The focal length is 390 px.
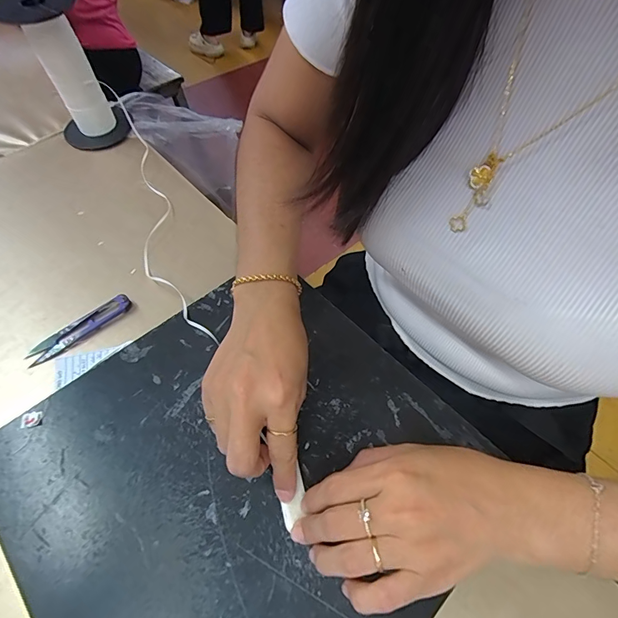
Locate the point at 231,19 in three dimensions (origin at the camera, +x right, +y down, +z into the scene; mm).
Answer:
(-424, -1598, 2111)

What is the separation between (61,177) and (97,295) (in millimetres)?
224

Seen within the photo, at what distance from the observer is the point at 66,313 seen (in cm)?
39.6

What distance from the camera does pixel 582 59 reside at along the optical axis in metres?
0.155

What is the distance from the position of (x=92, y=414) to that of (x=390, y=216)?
27.5 cm

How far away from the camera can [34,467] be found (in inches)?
11.67

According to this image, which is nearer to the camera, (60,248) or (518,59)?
(518,59)

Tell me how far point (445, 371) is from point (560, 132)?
22.4 cm

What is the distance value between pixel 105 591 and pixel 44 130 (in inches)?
23.51

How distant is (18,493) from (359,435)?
250mm

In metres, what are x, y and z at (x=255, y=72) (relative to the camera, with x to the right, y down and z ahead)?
(-0.312, -1.380, 2.245)

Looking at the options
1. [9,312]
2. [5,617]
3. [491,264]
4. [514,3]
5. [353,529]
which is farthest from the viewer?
[9,312]

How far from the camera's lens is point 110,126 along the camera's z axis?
1.831ft

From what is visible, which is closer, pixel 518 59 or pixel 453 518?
pixel 518 59

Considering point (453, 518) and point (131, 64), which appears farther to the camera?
point (131, 64)

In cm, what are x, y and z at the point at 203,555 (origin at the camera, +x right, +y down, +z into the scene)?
(-7.0, 16.4, 27.0)

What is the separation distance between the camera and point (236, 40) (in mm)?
2166

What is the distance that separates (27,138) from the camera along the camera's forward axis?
0.568 metres

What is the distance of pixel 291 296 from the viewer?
12.13 inches

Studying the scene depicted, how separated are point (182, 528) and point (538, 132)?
317 mm

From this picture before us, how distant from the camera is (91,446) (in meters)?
0.307

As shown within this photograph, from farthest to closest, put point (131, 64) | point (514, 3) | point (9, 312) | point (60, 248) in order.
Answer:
point (131, 64) > point (60, 248) > point (9, 312) > point (514, 3)

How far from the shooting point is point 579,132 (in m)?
0.167
